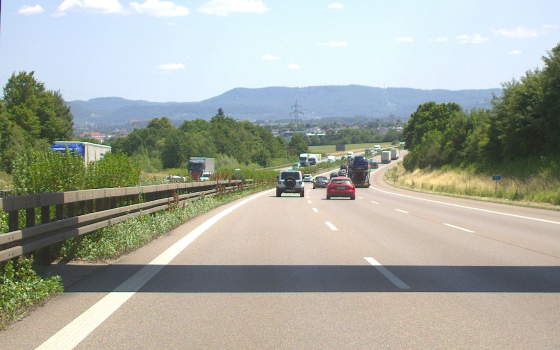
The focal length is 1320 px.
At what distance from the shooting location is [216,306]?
15301 mm

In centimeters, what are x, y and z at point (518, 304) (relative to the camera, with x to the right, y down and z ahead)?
(287, 154, 1588)

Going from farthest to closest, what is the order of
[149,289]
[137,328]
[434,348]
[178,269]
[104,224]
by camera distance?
[104,224] > [178,269] > [149,289] > [137,328] > [434,348]

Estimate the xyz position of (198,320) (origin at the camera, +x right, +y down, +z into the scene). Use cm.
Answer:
(-85, 151, 1376)

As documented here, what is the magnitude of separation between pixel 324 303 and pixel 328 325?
2195mm

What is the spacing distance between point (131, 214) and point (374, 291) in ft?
38.6

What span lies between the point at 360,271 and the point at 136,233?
614 cm

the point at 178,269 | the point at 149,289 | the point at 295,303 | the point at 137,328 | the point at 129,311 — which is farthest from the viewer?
the point at 178,269

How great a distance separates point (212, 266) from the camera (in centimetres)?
2174

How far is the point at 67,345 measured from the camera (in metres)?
11.7

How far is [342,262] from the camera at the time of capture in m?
23.0

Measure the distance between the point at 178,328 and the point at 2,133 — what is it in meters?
8.14

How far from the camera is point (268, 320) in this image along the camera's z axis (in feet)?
45.5

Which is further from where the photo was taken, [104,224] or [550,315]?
[104,224]

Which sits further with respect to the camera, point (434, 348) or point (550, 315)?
point (550, 315)

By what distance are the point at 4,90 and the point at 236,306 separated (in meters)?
6.66

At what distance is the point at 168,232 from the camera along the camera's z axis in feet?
101

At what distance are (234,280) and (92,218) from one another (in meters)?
3.61

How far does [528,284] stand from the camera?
1883 cm

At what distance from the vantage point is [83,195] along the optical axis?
73.1 ft

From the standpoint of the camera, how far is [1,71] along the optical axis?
20007 mm

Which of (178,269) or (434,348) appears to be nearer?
(434,348)

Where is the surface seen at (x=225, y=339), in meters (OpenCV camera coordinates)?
(-0.50, 1.51, 12.23)
